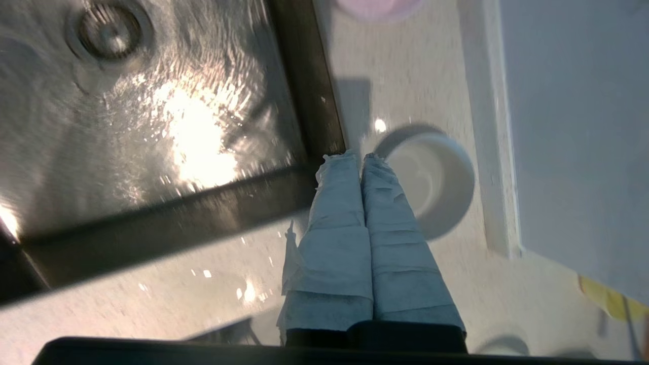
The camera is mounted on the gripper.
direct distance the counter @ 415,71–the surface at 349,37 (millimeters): 84
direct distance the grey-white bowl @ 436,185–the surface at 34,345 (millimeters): 460
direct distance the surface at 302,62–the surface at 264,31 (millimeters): 144
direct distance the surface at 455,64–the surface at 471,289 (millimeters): 292
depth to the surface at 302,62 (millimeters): 440
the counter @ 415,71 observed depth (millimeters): 367
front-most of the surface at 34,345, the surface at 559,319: surface at 34,345
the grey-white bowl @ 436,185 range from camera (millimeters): 395
